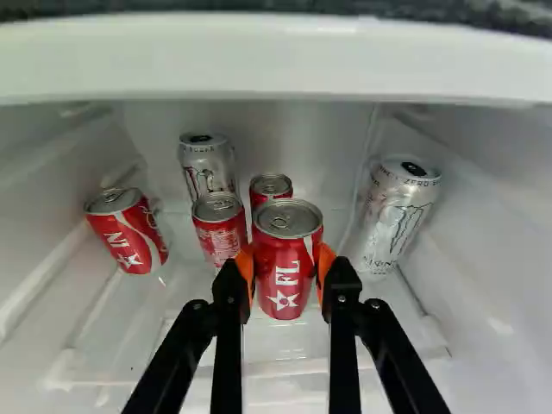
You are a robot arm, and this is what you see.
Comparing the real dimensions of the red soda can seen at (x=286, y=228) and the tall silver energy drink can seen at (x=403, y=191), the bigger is the tall silver energy drink can.
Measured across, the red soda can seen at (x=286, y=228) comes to 0.044 m.
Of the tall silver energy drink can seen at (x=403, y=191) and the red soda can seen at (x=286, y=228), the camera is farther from the tall silver energy drink can.
